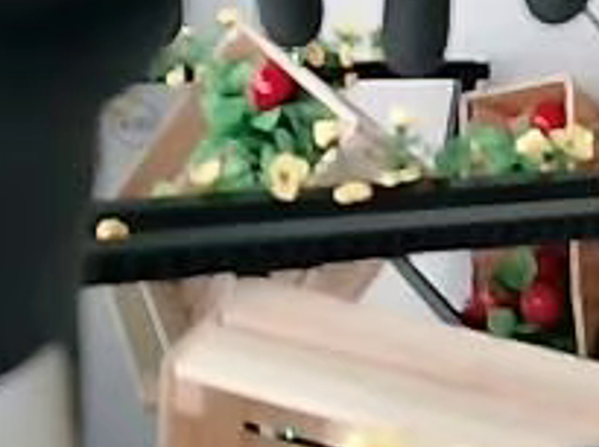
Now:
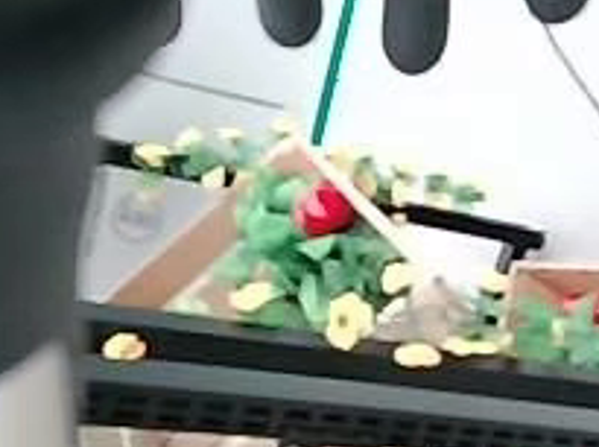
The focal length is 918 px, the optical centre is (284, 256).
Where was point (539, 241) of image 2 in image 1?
[485, 71]
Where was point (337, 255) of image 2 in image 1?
[284, 123]
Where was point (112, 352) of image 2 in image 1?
[104, 233]
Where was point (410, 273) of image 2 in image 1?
[337, 127]
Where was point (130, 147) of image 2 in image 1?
hidden
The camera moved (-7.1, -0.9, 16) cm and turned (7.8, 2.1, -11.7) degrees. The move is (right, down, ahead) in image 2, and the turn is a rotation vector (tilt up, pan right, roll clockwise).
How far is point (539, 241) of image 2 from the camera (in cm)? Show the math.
In image 1: (485, 71)
Lens distortion: small
With the camera's turn undone = (485, 71) rotated by (-7.8, -2.1, 11.7) degrees = (467, 238)
Shift in x = 467 − 539 = -72 px
Pixels from centre = 467 − 284 = 183 px
Depth = (focal length × move right − pixels from centre × move ahead) ÷ shift = (918 × (-7.1) − 183 × 16) ÷ (-72) = (-6517.8 − 2928) ÷ (-72) = -9445.8 ÷ (-72) = 131.2 cm
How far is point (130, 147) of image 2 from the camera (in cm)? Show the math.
In image 1: hidden, so can't triangulate
Depth by eye ≈ 115.7 cm
